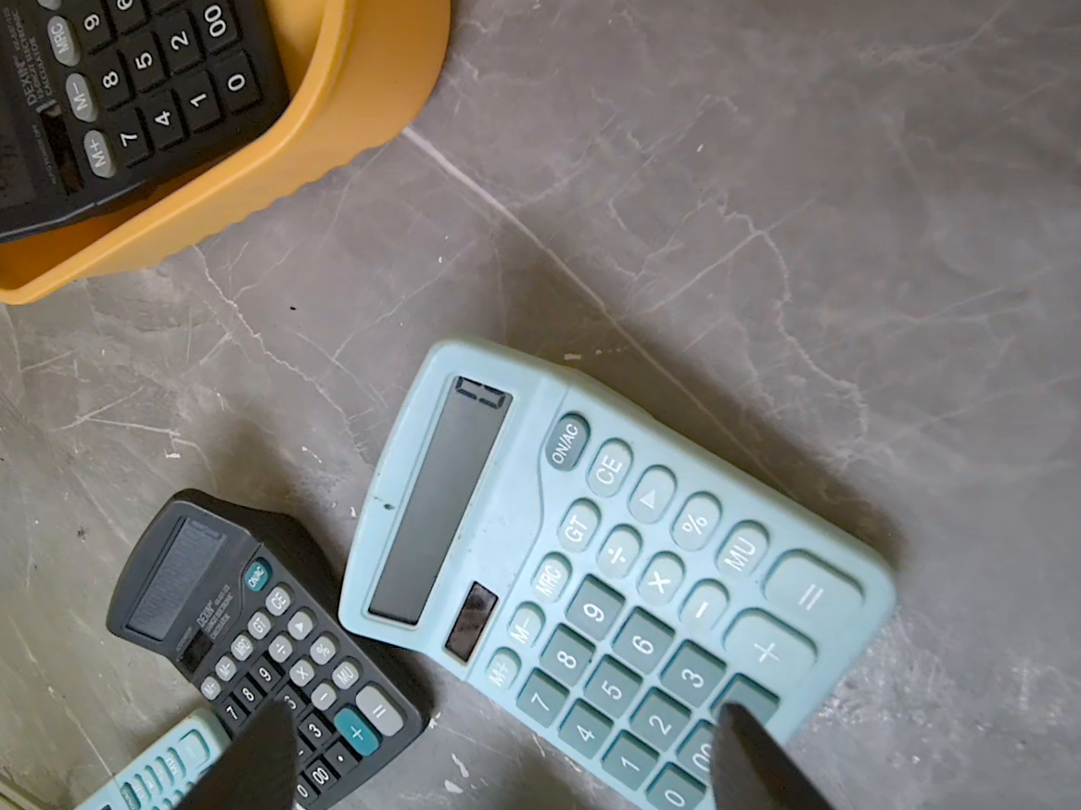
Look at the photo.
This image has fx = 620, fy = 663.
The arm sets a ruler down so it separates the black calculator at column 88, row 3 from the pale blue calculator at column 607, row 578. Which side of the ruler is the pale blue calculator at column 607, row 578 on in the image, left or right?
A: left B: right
B
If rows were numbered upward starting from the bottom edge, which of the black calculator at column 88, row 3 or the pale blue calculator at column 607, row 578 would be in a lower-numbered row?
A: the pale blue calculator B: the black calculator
A
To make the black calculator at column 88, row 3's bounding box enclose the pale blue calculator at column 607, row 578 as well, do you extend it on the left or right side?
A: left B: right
B
